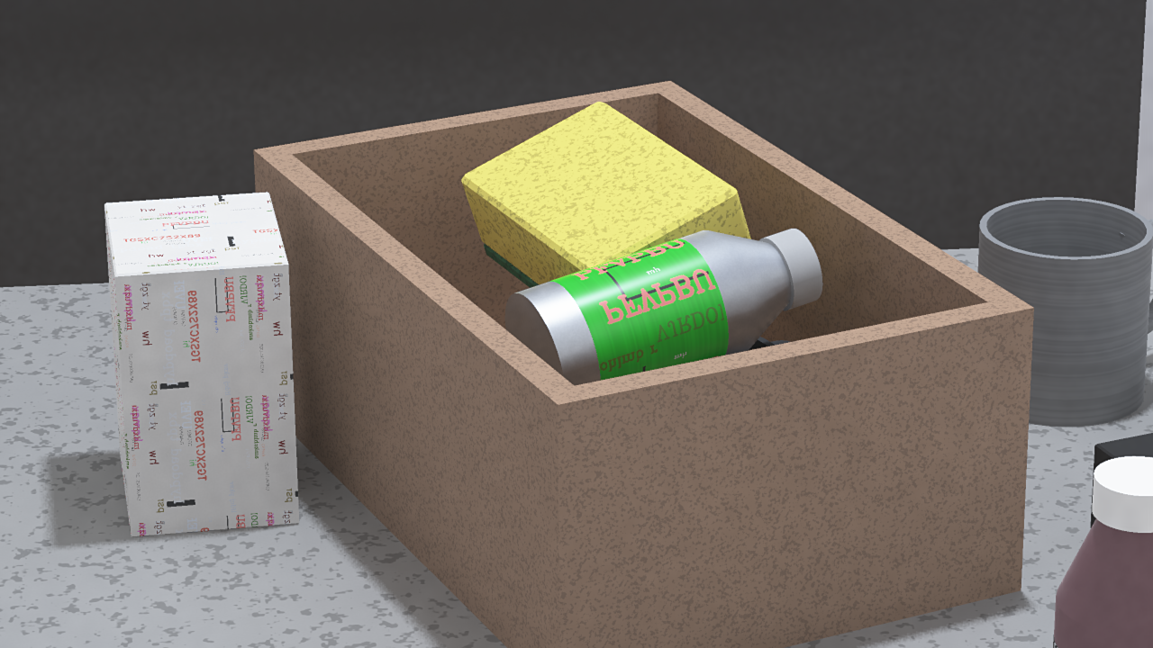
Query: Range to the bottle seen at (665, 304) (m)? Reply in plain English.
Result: The bottle seen at (665, 304) sits 1.35 metres from the camera.
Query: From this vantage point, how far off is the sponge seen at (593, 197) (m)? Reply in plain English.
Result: The camera is separated from the sponge seen at (593, 197) by 1.44 metres.
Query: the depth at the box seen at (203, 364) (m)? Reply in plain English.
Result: The depth of the box seen at (203, 364) is 1.42 metres.
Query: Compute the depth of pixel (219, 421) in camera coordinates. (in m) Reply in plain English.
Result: In this image, the depth of pixel (219, 421) is roughly 1.43 metres.
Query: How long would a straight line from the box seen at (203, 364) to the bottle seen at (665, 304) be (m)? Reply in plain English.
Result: The 3D distance between the box seen at (203, 364) and the bottle seen at (665, 304) comes to 0.20 metres.
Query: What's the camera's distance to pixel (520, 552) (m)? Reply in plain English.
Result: The depth of pixel (520, 552) is 1.32 metres.
